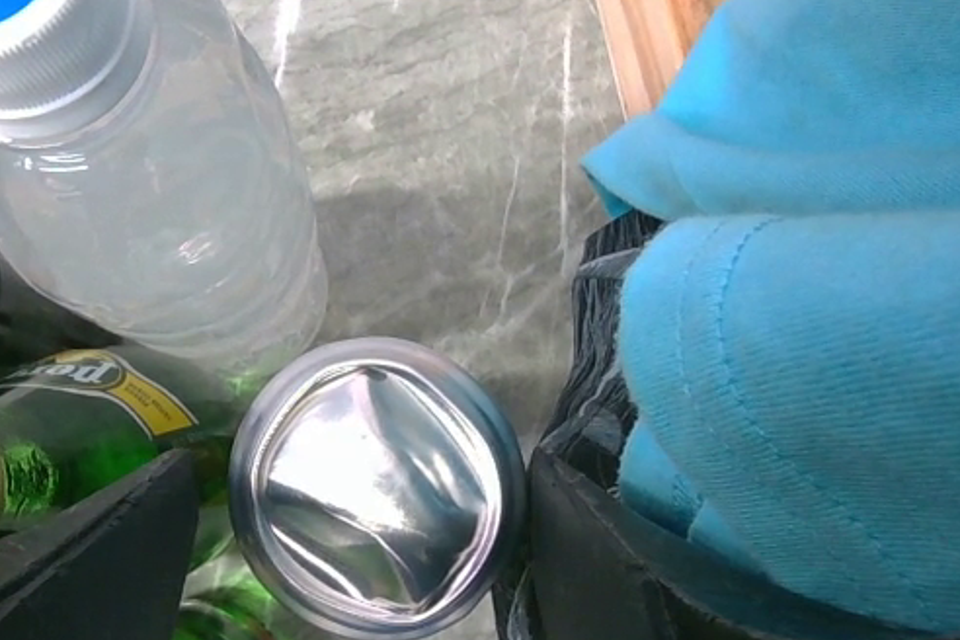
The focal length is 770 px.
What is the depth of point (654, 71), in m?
0.265
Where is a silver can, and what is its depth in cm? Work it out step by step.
Pixel: (377, 473)
Edge pixels: (251, 408), (499, 568)
Span in the image = √((499 - 251)² + (568 - 408)²) = 295 px
True span ≈ 5.5 cm
Depth = focal length · true span / span in the image = 770 · 5.5 / 295 = 14.4 cm
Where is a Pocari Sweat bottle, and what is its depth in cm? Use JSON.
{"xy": [112, 121], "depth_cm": 10.7}
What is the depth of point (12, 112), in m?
0.095
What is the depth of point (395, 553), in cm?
13.8
